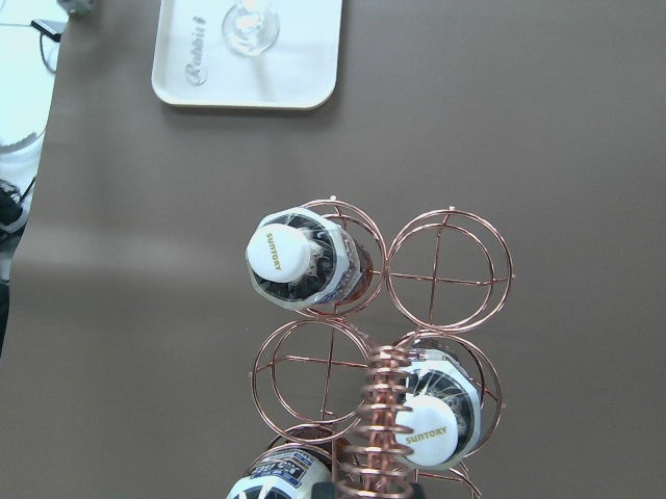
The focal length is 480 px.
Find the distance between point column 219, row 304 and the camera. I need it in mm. roughly 502 millimeters
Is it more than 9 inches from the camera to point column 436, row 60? yep
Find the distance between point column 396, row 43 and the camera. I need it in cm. roughly 54 centimeters
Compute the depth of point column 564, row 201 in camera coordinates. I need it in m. roughly 0.51 meters
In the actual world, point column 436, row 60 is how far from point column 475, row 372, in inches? roughly 13 inches
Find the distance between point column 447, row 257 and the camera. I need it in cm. roughly 50 centimeters
